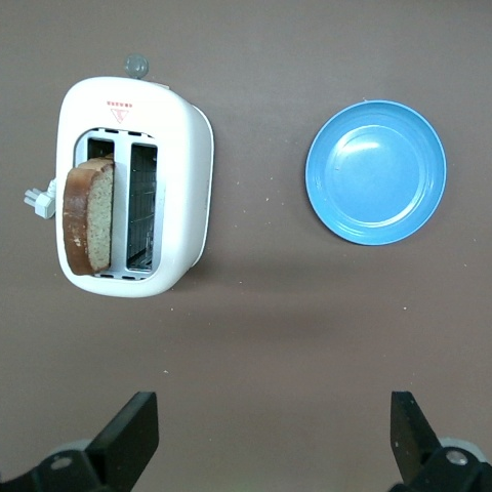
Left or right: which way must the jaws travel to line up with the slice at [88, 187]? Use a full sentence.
To line up with the slice at [88, 187], the gripper must shift left.
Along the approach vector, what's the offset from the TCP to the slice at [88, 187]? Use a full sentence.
Along the gripper's pointing direction, the slice at [88, 187] lies ahead of the fingertips by 18 cm.
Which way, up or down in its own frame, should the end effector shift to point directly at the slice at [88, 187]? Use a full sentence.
For pointing at the slice at [88, 187], the required vertical shift in the end effector's frame is up.
